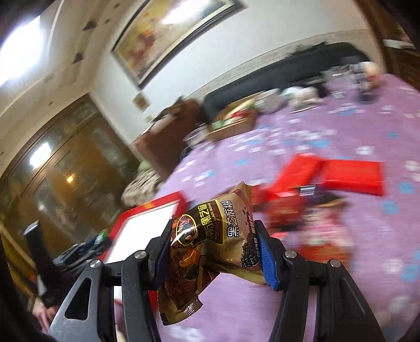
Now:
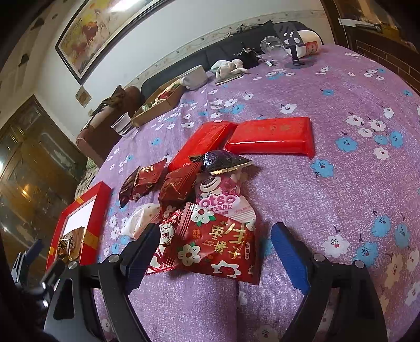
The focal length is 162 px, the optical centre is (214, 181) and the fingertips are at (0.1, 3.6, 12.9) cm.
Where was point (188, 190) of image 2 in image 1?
[296, 218]
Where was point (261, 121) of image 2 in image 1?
[346, 161]
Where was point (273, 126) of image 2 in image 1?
[356, 167]
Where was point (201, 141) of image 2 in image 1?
[297, 173]
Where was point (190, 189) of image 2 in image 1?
[296, 217]
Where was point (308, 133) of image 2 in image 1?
[381, 177]
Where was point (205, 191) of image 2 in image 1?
[307, 220]
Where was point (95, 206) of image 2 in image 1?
[175, 214]
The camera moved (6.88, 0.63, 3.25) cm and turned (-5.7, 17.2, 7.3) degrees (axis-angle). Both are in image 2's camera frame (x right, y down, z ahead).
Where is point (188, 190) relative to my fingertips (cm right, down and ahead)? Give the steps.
In image 1: (296, 218)
Lens distortion: too large to triangulate
Depth by eye: about 15.6 cm
Right of the camera = (x - centre x) * depth / focal length = (188 - 214) * 15.6 / 162 = -2.5 cm
Down from the camera = (y - centre y) * depth / focal length = (190 - 181) * 15.6 / 162 = 0.9 cm
From the fingertips = (right, down, depth) - fingertips = (-2.5, 0.9, 15.6) - (0.1, 3.6, 12.9) = (-2.6, -2.7, 2.7) cm
Between the fingers? no
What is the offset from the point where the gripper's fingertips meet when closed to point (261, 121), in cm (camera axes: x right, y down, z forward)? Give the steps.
In image 1: (346, 161)
Lens distortion: too large to triangulate
Depth by eye: about 18.7 cm
Right of the camera: about 5.9 cm
Down from the camera: about -7.5 cm
From the fingertips = (right, down, depth) - fingertips = (5.9, -7.5, 18.7) - (0.1, 3.6, 12.9) = (5.8, -11.1, 5.8) cm
Between the fingers? no
